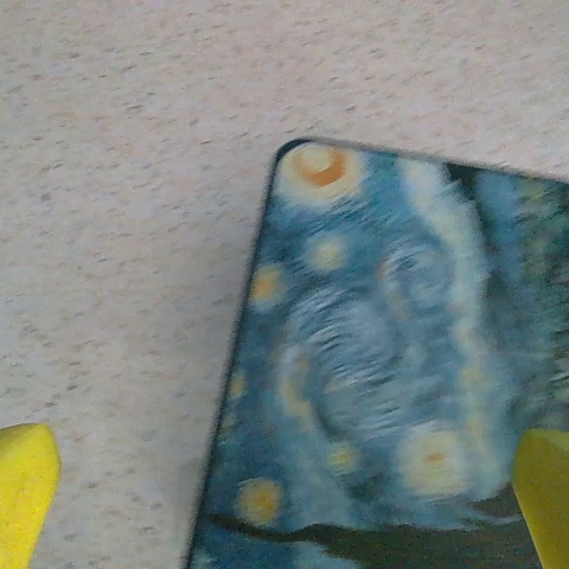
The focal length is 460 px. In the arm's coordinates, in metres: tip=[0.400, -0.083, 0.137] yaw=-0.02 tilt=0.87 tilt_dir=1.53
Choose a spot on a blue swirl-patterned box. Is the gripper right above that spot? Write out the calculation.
Blue swirl-patterned box: pixel (419, 356)
Going straight down, the gripper lands at: (278, 461)
Error right in the image ~ 0.046 m
Error up in the image ~ 0.034 m
Image right, in the arm's axes = (cos(yaw), sin(yaw)) = (cos(-0.02), sin(-0.02)) = (1.000, -0.020)
Image up, in the arm's axes = (-sin(yaw), cos(yaw)) = (0.020, 1.000)
Move = error right * image right + error up * image up = 0.046 * (1.000, -0.020) + 0.034 * (0.020, 1.000) = (0.047, 0.033) m
New position = tip + move = (0.400, -0.083) + (0.047, 0.033) = (0.447, -0.050) m
Length of the move = sqrt(0.047**2 + 0.033**2) = 0.057 m
Lined up (within 0.02 m)? 0.057 >= 0.02, so no
